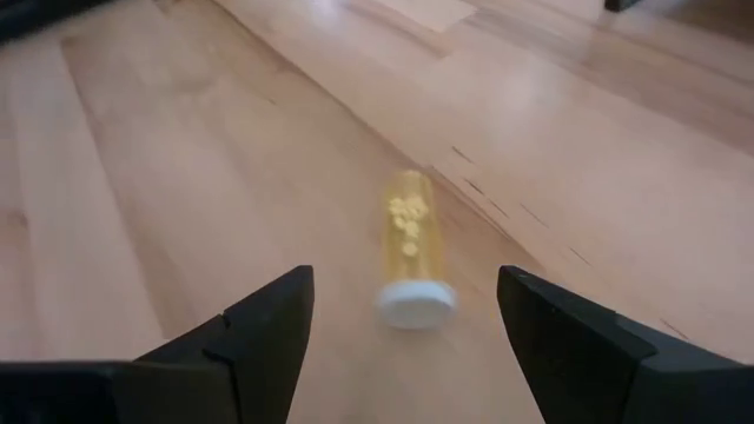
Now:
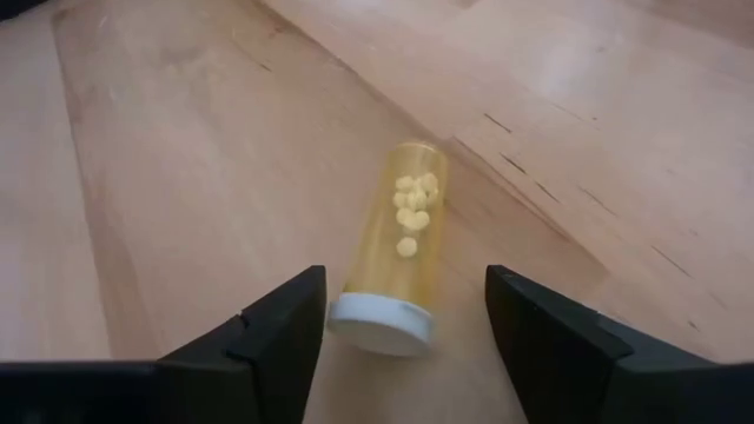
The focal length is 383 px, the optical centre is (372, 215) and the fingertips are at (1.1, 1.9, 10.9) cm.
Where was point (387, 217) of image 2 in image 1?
[389, 227]
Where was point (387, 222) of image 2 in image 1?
[390, 230]
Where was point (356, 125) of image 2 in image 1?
[352, 153]
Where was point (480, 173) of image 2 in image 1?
[449, 193]
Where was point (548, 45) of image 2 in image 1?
[500, 94]
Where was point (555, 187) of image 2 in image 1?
[504, 205]
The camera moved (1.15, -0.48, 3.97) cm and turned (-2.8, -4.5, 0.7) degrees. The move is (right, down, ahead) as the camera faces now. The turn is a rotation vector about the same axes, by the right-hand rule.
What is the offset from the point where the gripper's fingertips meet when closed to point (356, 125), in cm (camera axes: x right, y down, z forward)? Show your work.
In image 1: (352, 153)
Lens distortion: small
Without the rotation = (352, 153) rotated by (2.8, 4.5, -0.7) degrees = (381, 134)
Parallax in x = 381 - 356 = 25 px
Pixels from centre = 381 - 372 = 9 px
Depth = (focal length · move right - pixels from centre · move ahead) / parallax = (383 · 1.15 - 9 · 3.97) / 25 = (440.45 - 35.73) / 25 = 404.72 / 25 = 16.2 cm
Right of the camera = (x - centre x) · depth / focal length = (356 - 372) · 16.2 / 383 = -0.7 cm
Down from the camera = (y - centre y) · depth / focal length = (125 - 215) · 16.2 / 383 = -3.8 cm
From the fingertips = (right, down, depth) - fingertips = (-0.7, -3.8, 16.2) - (1.1, 1.9, 10.9) = (-1.8, -5.7, 5.3) cm
Between the fingers? no
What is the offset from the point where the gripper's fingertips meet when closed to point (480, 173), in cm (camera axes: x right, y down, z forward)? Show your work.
In image 1: (449, 193)
Lens distortion: small
Without the rotation = (449, 193) rotated by (2.8, 4.5, -0.7) degrees = (481, 172)
Parallax in x = 481 - 480 = 1 px, too small to triangulate
Estimated depth ≈ 13.6 cm
Right of the camera = (x - centre x) · depth / focal length = (480 - 372) · 13.6 / 383 = 3.8 cm
Down from the camera = (y - centre y) · depth / focal length = (173 - 215) · 13.6 / 383 = -1.5 cm
From the fingertips = (right, down, depth) - fingertips = (3.8, -1.5, 13.6) - (1.1, 1.9, 10.9) = (2.7, -3.4, 2.7) cm
Between the fingers? no
